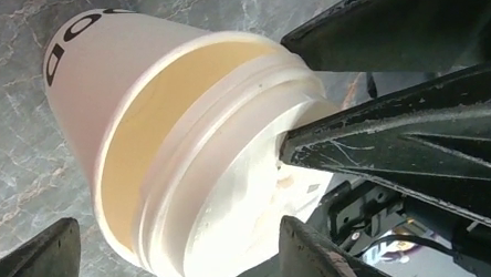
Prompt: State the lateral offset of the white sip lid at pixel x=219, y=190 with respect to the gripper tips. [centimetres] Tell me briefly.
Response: Around 1.2cm right.

